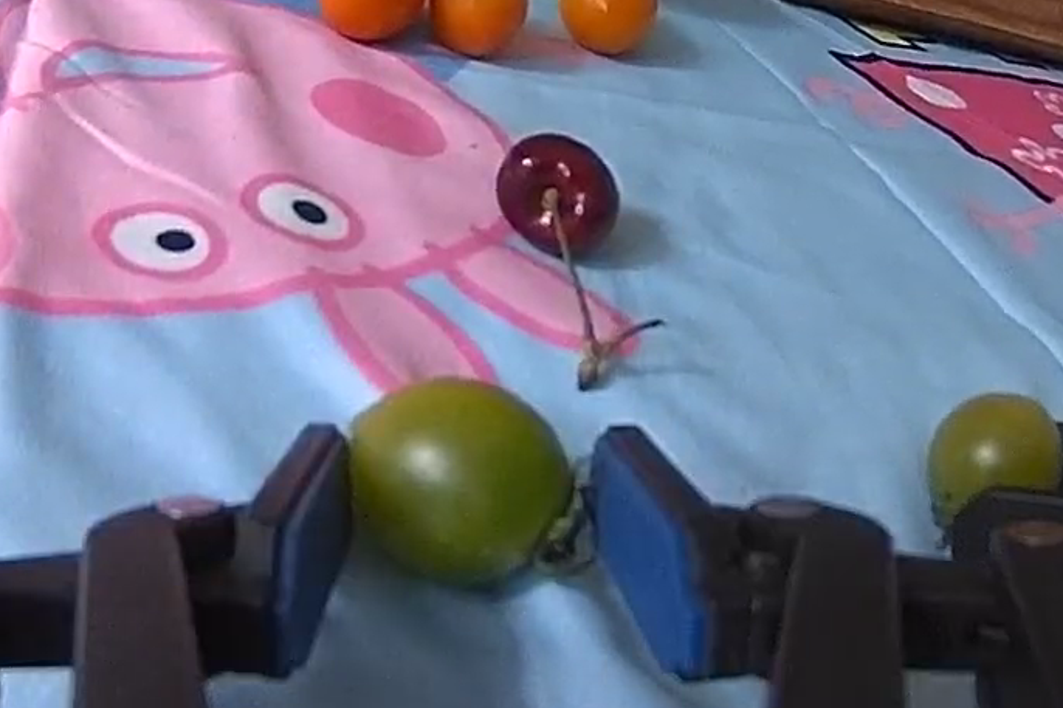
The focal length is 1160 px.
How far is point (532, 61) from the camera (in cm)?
33.1
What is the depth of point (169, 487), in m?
0.158
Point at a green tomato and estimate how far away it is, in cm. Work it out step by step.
Location: (462, 482)
Opposite edges: (364, 412), (542, 541)
Apparent span = √((542 - 364)² + (541 - 412)²) = 220 px
Real span ≈ 3.0 cm
Depth = focal length × real span / apparent span = 1160 × 3.0 / 220 = 15.8 cm
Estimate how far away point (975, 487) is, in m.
0.188
